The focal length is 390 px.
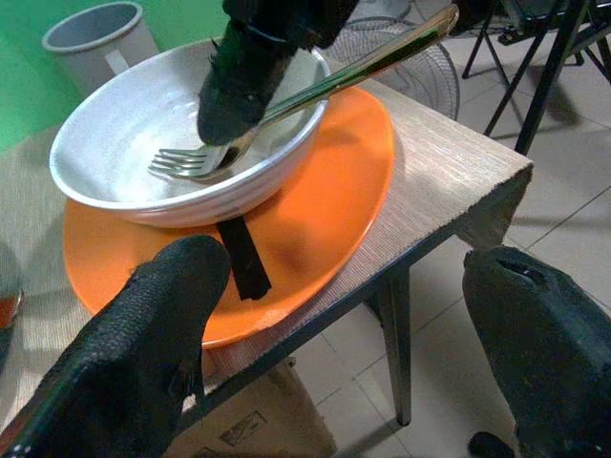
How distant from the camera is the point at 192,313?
3.07 inches

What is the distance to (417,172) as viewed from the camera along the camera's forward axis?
23.4cm

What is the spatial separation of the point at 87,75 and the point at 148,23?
4.01 inches

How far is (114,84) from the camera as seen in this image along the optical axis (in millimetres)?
243

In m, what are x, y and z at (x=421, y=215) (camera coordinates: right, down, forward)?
(0.063, -0.008, 0.214)

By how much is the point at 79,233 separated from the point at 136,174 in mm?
51

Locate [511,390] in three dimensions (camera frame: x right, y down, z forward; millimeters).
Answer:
(41, 33, 78)

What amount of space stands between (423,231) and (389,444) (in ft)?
2.23

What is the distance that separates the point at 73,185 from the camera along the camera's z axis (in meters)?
0.20

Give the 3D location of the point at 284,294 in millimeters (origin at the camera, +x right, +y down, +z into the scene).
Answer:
(-12, 32, 191)

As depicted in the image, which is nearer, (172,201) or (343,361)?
(172,201)

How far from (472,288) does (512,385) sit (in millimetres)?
25

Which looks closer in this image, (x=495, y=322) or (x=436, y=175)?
(x=495, y=322)

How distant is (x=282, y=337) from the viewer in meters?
0.18

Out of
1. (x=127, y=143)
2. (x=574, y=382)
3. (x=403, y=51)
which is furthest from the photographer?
(x=127, y=143)

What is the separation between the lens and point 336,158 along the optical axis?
0.24m

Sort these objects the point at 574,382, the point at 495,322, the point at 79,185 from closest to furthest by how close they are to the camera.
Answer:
the point at 574,382 < the point at 495,322 < the point at 79,185

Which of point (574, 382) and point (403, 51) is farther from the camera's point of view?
point (403, 51)

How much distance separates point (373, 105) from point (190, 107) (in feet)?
0.41

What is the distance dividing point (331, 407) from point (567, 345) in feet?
2.64

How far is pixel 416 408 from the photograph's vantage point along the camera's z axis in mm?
757

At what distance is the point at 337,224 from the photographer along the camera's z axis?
0.695 ft

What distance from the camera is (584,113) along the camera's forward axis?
3.334 feet
